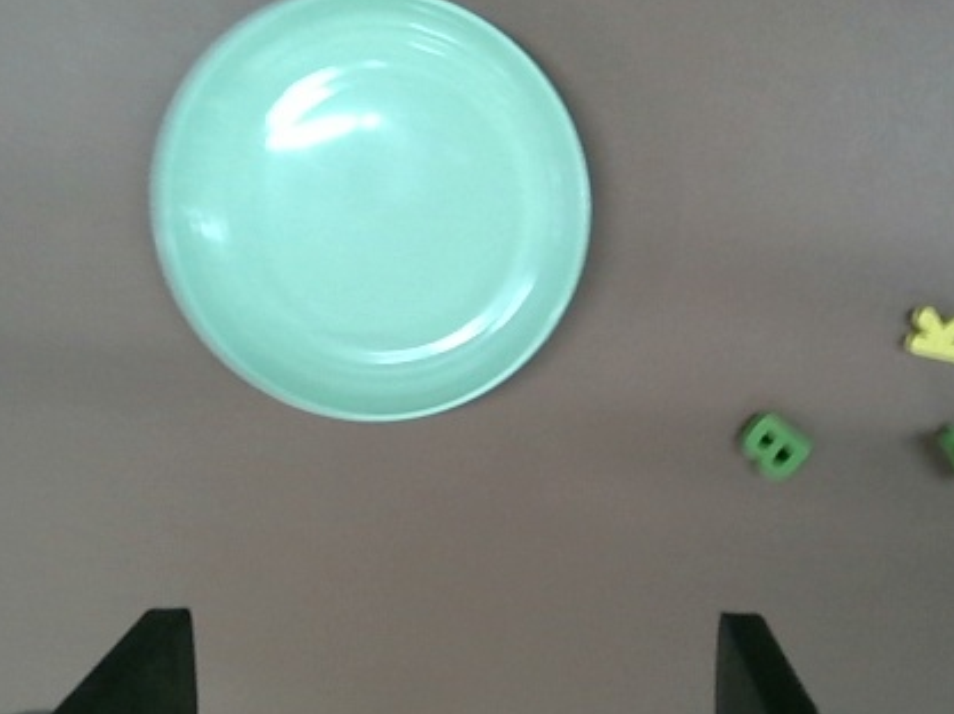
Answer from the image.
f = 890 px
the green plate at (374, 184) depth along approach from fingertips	27.2 cm
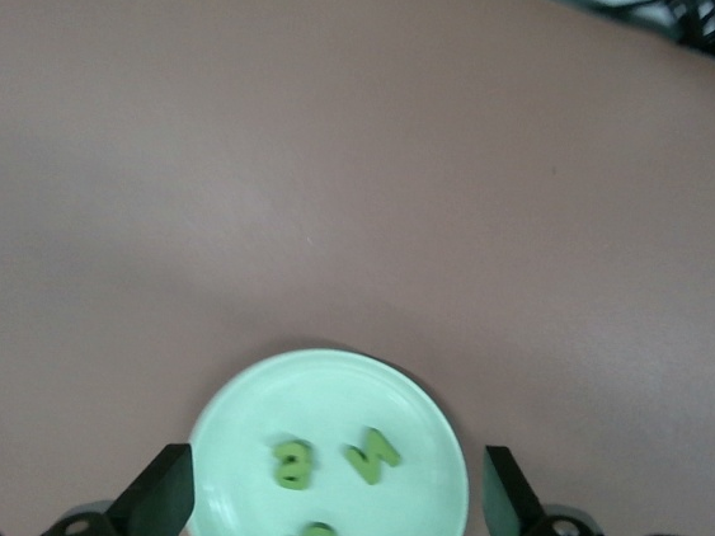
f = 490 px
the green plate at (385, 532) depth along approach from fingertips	18.5 cm
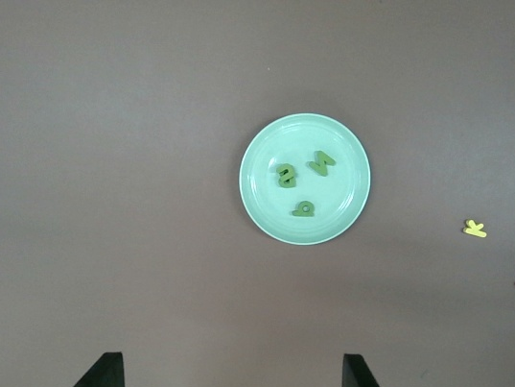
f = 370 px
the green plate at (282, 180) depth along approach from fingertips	42.7 cm
